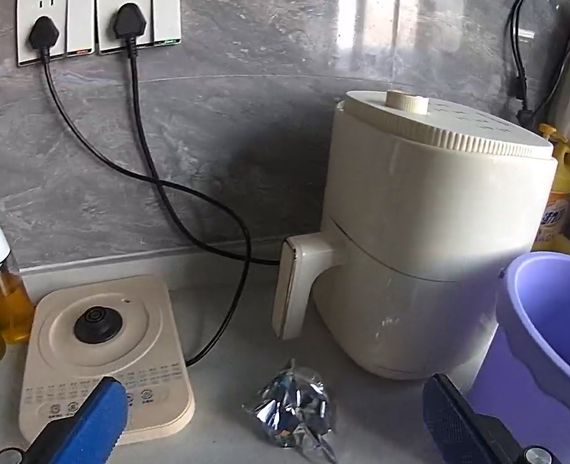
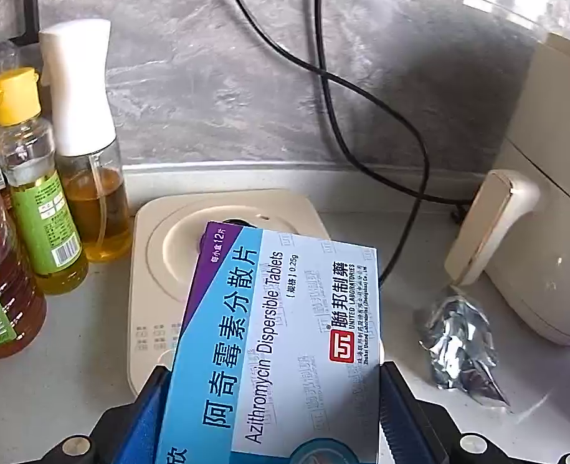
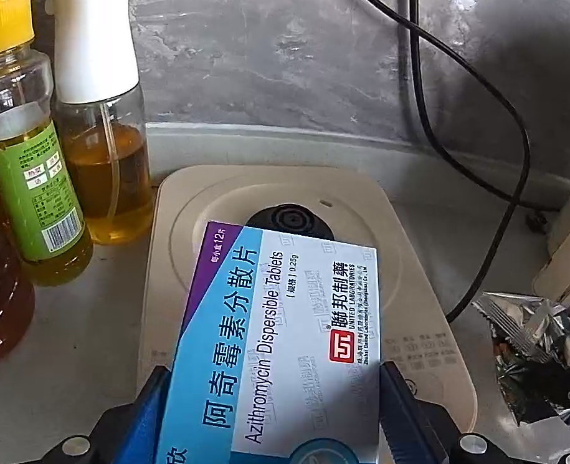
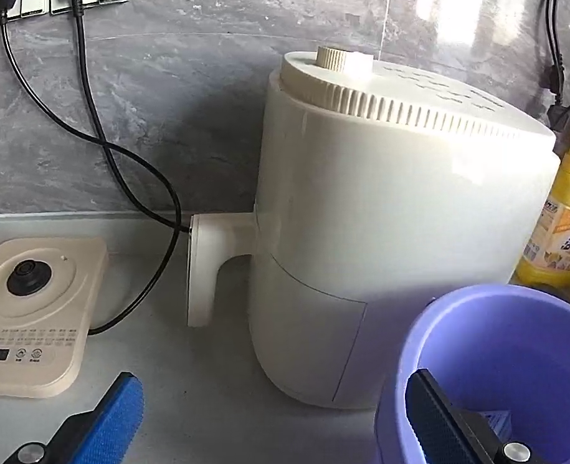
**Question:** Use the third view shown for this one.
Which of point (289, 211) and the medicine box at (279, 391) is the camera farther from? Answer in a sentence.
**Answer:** Of the pair point (289, 211) and the medicine box at (279, 391), the one farther out is point (289, 211).

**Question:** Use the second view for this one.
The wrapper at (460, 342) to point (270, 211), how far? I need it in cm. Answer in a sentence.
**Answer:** The vector from the wrapper at (460, 342) to point (270, 211) has a length of 20.0 cm.

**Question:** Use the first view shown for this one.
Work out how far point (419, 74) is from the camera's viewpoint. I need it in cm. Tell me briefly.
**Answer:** Along the camera's viewing axis, point (419, 74) is 45.1 cm out.

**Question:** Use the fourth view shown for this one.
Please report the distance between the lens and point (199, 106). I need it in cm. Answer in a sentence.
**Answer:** Seen from the camera, point (199, 106) lies at a depth of 37.8 cm.

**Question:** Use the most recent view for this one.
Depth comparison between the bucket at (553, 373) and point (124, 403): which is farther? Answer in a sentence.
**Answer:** For the bucket at (553, 373) versus point (124, 403), the deeper object is the bucket at (553, 373).

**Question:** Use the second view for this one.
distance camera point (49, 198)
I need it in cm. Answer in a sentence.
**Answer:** From where the picture was taken, point (49, 198) is about 23.9 cm away.

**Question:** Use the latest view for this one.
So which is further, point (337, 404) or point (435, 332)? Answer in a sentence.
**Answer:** Ranking point (337, 404) and point (435, 332) by depth, the farther comes out as point (337, 404).

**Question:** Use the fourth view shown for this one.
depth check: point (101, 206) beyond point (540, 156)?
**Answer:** Yes

